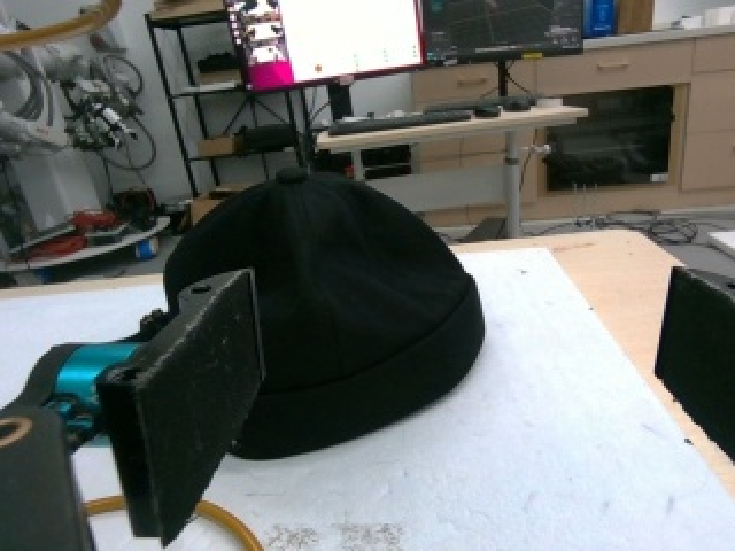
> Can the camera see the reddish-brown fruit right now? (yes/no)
No
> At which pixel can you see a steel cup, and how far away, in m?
Not found
> So how far away from us is the cap at (x=331, y=299) in this picture? (in m)
0.218
> How far does the surface at (x=669, y=357) lie from the point of view of this shot? (in m)
0.095
